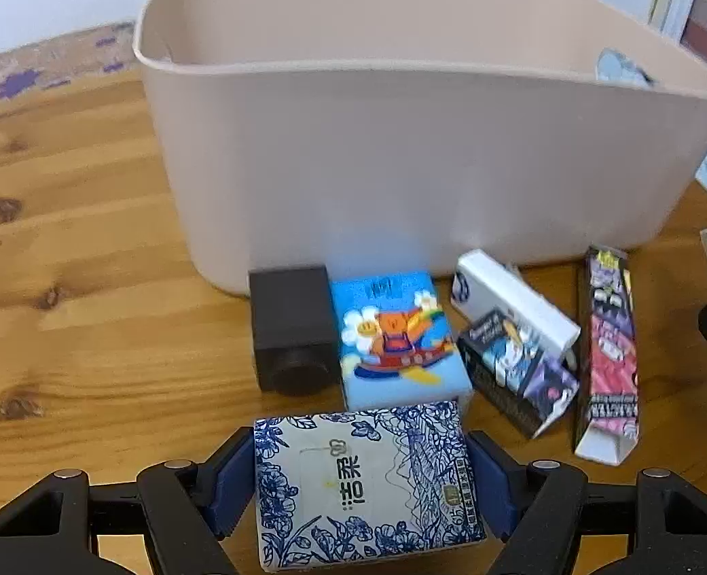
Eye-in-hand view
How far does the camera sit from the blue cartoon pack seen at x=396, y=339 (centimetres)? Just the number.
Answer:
19.7
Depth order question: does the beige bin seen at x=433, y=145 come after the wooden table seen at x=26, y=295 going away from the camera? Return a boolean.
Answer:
False
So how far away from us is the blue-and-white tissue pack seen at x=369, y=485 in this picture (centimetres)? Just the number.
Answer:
12.7
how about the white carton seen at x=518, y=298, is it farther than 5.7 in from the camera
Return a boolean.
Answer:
True
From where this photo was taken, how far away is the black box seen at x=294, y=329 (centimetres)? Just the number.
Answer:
18.7
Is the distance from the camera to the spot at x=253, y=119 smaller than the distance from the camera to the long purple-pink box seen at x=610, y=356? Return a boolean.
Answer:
True
